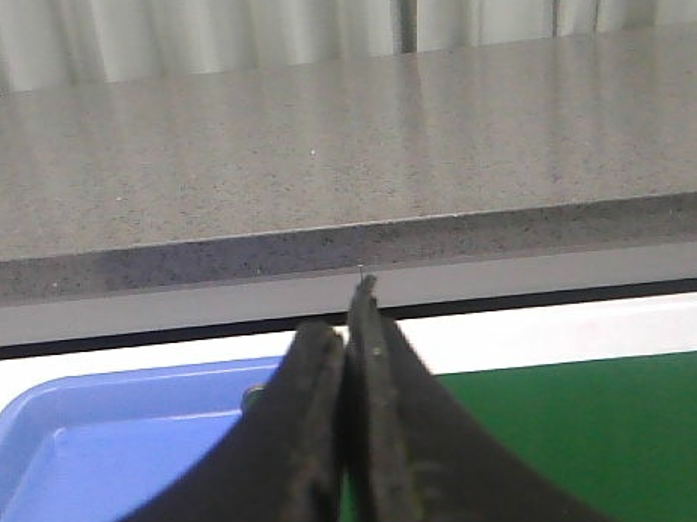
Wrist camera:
- In this photo, does pixel (336,157) lie less than 61 in from the point the shot was taken from?
A: Yes
B: No
- A
- Please tell me the depth of pixel (279,424) as seen from the camera.
A: 6 in
B: 3 in
- B
- Between pixel (453,244) and pixel (310,63), what's closest to the camera?
A: pixel (310,63)
B: pixel (453,244)
- B
- What's the range from the camera to pixel (565,276)?
A: 17 in
B: 25 in
C: 37 in
- B
- Can you tell how far pixel (374,17) is from the camera?
A: 79 in
B: 45 in
C: 26 in
D: 15 in
- B
- Tell me how far into the scene pixel (98,427) sits, measured from the camera.
A: 22 in
B: 5 in
C: 10 in
- A
